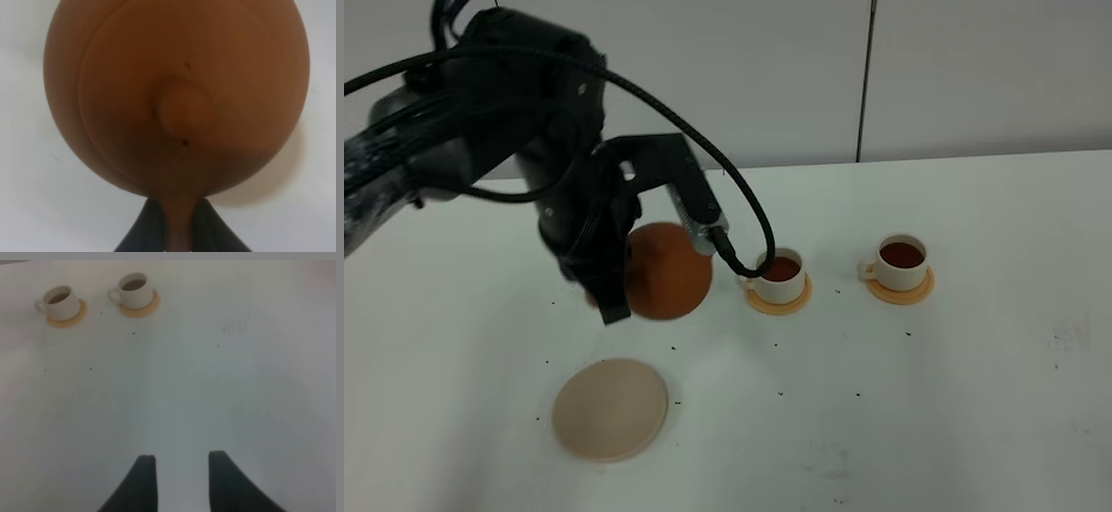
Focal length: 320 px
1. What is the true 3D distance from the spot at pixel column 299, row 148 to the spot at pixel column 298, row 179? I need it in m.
roughly 0.031 metres
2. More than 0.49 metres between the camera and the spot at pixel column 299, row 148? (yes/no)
no
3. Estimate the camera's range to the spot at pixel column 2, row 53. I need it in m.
roughly 0.275 metres
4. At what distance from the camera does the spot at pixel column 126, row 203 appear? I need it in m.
roughly 0.317 metres
